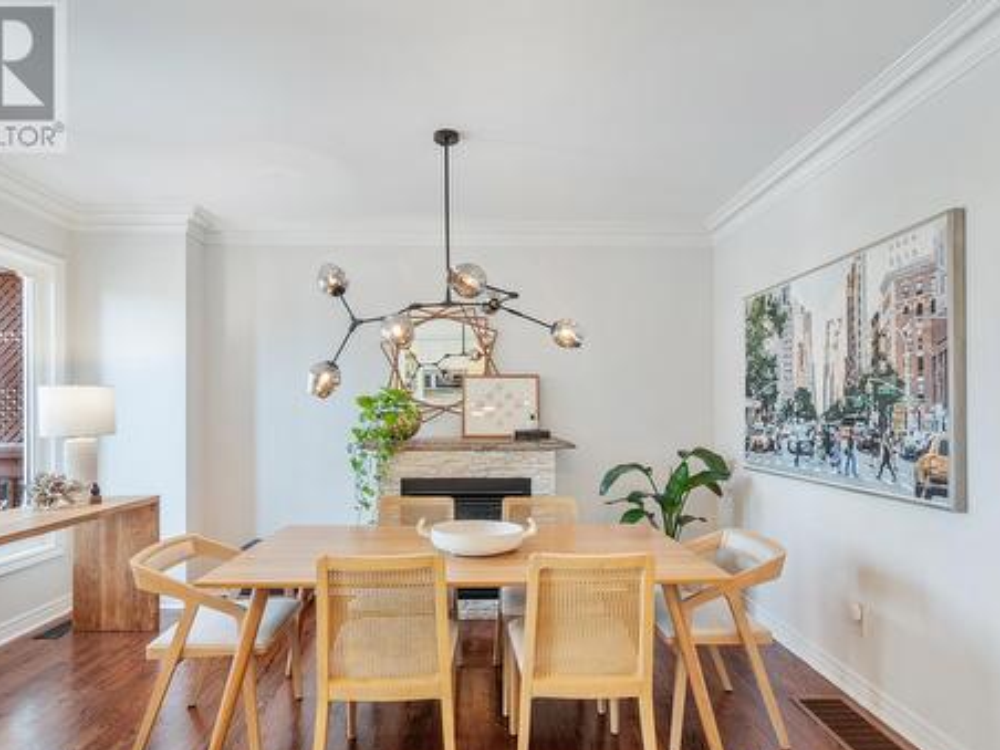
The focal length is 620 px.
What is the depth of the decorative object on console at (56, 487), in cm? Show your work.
Opposite edges: (27, 494), (85, 487)
Actual size ≈ 31.1 cm
Apparent size = √((85 − 27)² + (494 − 487)²) = 58 px
Depth = focal length × actual size ÷ apparent size = 620 × 31.1 ÷ 58 = 332.4 cm
